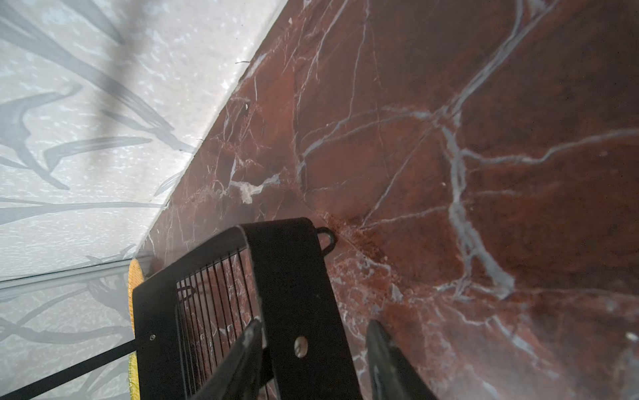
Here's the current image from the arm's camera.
[request] Distance from point (396, 156) to point (540, 232) (cm)?
[reply] 6.7 centimeters
[request] distance from point (570, 226) to point (175, 28) (cm)?
[reply] 30.2 centimeters
[request] Can you see whether point (175, 28) or point (540, 232) is farther from the camera?
[reply] point (175, 28)
[request] Could you estimate how far point (570, 226) is from the camera (cm)?
[reply] 8.5 centimeters
[request] Between point (396, 156) and point (506, 225), which is nearer the lens?
[reply] point (506, 225)
[request] Estimate the camera's range to point (510, 298). Give it in cm.
[reply] 9.7 centimeters
